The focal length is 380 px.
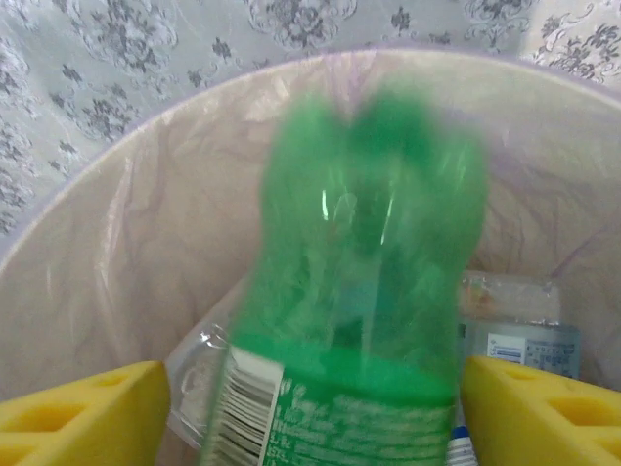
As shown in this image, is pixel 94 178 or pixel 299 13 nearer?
pixel 94 178

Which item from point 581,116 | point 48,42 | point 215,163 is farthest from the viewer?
point 48,42

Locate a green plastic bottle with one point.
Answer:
(359,292)

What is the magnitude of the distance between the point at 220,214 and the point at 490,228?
6.25 inches

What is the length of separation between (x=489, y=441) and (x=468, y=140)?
0.14 meters

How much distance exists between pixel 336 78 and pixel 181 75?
140mm

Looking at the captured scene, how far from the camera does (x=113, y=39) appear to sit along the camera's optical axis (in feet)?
0.82

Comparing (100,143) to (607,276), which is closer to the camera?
(607,276)

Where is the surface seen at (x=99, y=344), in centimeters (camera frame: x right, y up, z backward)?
(-10.5, -5.5, -18.8)

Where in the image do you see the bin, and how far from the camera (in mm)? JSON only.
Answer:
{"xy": [95, 174], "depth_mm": 171}

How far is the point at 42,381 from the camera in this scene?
0.514 ft

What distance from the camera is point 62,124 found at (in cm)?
31.4

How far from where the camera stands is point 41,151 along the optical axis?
0.34 meters

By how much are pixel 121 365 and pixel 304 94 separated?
0.560ft

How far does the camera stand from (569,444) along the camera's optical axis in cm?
5.7

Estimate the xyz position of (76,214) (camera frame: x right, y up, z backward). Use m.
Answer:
(-0.103, 0.008, -0.168)

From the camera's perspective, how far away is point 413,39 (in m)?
0.24

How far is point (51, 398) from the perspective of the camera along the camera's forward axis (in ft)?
0.23

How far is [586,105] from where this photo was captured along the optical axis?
0.14 meters
